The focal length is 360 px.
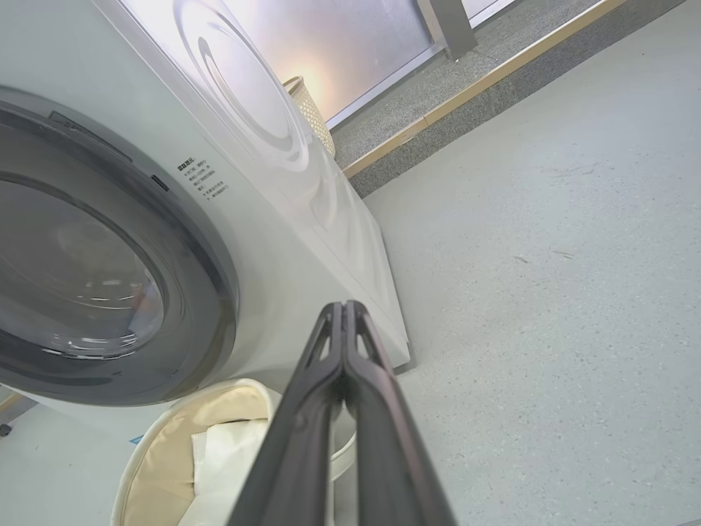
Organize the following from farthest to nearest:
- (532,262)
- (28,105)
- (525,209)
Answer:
(525,209)
(532,262)
(28,105)

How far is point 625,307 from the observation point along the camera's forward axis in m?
0.521

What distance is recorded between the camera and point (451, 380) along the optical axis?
59.4cm

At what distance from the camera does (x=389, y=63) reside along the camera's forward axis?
1.248 metres

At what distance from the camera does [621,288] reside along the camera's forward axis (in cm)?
54.4

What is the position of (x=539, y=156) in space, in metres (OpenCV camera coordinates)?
(0.442, -0.250, 0.849)

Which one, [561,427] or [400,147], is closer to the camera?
[561,427]

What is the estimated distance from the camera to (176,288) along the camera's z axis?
449 mm

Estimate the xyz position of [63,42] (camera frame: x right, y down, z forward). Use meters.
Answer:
(-0.253, -0.195, 0.300)

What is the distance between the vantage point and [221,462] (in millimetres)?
600

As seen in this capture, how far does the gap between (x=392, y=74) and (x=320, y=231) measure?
38.80 inches

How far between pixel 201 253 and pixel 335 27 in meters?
1.076

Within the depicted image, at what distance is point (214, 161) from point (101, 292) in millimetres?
309

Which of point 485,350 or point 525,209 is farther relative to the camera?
point 525,209

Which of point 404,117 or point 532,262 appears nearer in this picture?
point 532,262

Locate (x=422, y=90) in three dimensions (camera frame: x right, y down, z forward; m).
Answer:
(0.230, -0.559, 1.164)

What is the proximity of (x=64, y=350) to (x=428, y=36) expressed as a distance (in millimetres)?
1324

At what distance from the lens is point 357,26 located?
1.165 m

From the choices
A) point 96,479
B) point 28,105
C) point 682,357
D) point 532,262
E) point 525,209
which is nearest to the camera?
point 28,105

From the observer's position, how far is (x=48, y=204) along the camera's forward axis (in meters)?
0.412

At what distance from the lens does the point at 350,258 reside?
590 millimetres

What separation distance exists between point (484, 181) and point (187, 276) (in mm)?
742

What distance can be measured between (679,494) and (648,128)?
676 millimetres
